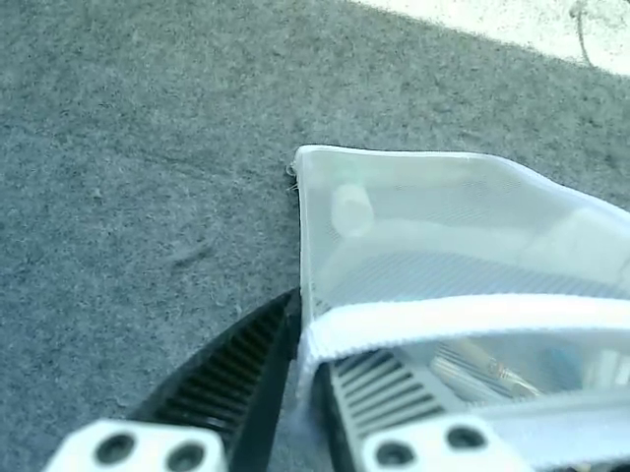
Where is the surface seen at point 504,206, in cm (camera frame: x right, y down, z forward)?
(11.8, -1.9, 27.7)

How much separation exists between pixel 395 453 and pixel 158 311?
23.7 cm

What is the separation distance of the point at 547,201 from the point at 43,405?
0.335 metres

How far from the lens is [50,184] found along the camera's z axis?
0.294 meters

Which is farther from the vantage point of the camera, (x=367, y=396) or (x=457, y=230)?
(x=457, y=230)

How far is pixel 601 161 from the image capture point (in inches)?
11.53

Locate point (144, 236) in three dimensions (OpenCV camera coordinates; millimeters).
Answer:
(-110, 0, 287)

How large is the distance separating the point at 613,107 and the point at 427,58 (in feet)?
0.422

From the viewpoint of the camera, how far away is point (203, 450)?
0.234 feet

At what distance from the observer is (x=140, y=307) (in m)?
0.281

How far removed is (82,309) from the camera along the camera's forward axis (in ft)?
0.923

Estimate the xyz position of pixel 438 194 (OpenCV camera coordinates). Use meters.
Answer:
(0.078, -0.027, 0.280)

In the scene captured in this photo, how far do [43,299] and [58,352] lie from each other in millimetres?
35

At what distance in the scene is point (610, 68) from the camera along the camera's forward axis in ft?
0.994

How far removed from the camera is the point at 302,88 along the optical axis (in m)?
0.302

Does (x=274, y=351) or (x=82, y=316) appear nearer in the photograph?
(x=274, y=351)

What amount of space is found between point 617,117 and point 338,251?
0.690ft

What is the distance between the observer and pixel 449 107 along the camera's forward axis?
299 mm

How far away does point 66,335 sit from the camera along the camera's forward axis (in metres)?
0.279

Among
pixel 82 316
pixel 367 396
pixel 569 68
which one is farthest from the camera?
pixel 569 68

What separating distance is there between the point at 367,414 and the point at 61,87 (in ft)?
1.038

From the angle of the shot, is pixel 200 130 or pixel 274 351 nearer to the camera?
pixel 274 351

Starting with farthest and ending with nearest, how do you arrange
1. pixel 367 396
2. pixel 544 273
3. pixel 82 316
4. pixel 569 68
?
1. pixel 569 68
2. pixel 82 316
3. pixel 544 273
4. pixel 367 396
